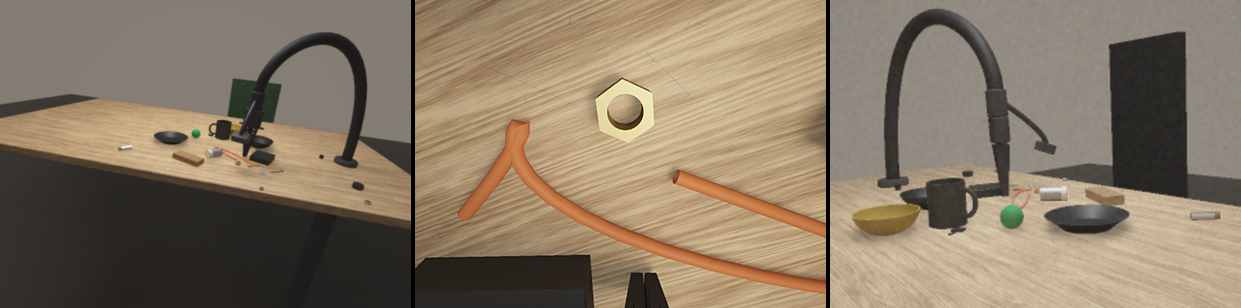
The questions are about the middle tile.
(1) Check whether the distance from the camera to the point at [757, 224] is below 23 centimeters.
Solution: yes
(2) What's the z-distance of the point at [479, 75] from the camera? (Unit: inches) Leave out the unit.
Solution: 3.7
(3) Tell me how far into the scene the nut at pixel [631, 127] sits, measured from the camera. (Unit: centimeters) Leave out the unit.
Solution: 9.3
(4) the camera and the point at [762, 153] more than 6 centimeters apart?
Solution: yes
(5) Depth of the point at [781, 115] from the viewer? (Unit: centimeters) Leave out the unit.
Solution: 10.0
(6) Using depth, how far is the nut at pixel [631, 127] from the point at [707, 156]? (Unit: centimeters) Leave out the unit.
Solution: 3.6
